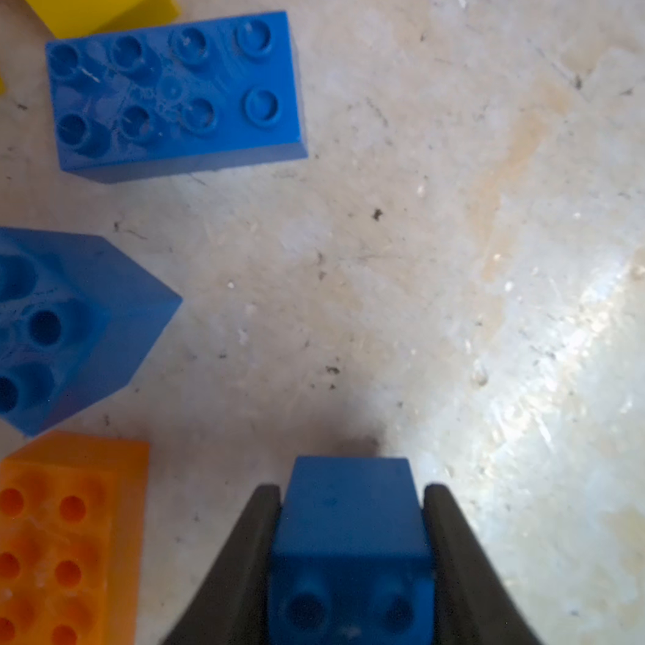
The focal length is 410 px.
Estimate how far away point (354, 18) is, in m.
0.12
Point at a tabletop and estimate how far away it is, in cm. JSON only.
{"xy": [581, 229], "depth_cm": 12.6}
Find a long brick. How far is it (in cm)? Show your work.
Location: (175, 97)
Edges: (53, 114), (296, 83)
Apparent span = √((296 − 53)² + (114 − 83)²) = 245 px
Real span ≈ 6.2 cm
Distance = focal length × real span ÷ apparent span = 410 × 6.2 ÷ 245 = 10.4 cm
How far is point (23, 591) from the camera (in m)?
0.11
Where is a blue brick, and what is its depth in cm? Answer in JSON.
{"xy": [349, 547], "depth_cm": 7.2}
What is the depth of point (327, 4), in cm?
12.3
